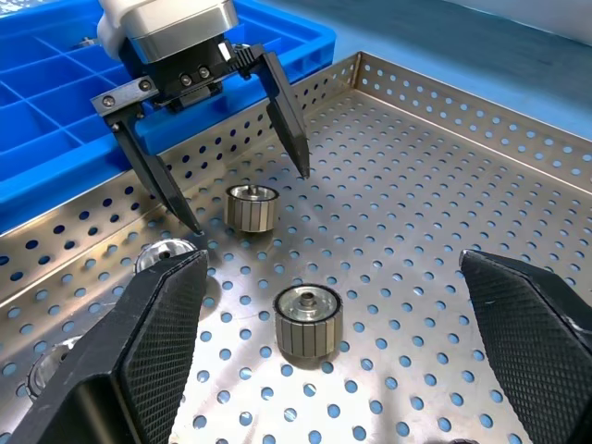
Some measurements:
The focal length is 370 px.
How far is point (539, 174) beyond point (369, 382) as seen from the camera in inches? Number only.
5.2
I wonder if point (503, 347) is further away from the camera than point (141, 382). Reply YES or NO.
YES
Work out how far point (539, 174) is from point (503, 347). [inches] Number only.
11.9
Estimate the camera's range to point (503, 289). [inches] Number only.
3.2
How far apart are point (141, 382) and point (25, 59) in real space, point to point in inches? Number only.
15.9
